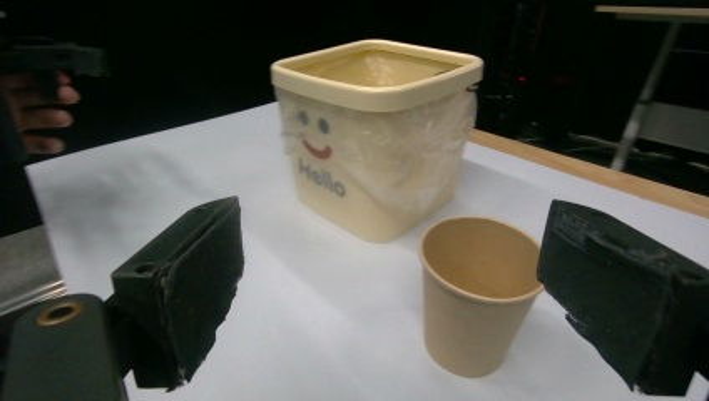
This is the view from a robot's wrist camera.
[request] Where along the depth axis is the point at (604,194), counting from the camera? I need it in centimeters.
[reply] Close to 40.9 centimeters.
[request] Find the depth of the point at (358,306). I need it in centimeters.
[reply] Roughly 28.3 centimeters from the viewpoint.
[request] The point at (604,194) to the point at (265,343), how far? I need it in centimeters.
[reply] The distance is about 39.4 centimeters.
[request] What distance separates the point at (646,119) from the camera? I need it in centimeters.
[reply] Close to 99.9 centimeters.
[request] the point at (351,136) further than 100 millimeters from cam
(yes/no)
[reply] Yes
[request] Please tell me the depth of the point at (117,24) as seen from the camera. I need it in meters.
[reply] Roughly 0.762 meters.
